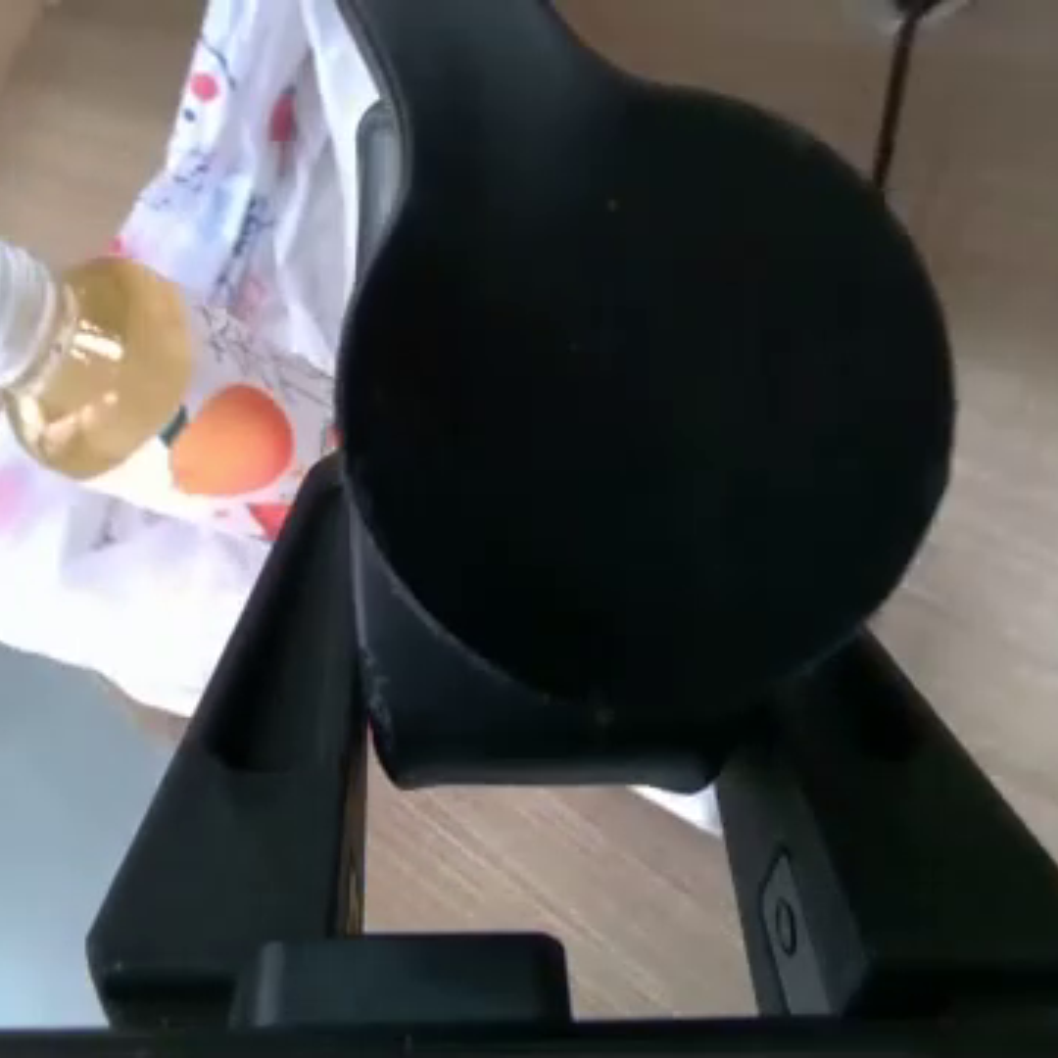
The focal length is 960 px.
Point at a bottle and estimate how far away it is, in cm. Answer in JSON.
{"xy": [166, 409], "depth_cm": 28.8}
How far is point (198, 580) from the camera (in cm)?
35.0
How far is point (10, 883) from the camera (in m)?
1.452
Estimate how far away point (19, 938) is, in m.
1.406
